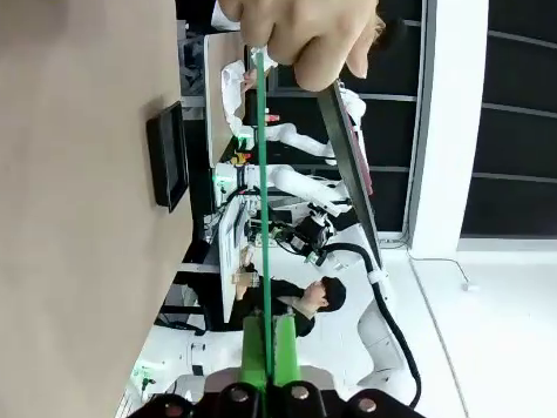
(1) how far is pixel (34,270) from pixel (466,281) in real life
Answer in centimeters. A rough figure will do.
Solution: 484cm
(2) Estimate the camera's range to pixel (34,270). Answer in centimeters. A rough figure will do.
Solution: 38cm
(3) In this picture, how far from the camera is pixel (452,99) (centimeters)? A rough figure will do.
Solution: 417cm
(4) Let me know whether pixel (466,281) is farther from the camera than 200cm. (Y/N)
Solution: Y
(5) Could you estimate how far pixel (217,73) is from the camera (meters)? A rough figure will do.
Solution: 1.89m
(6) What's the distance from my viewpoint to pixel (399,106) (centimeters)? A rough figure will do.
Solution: 459cm
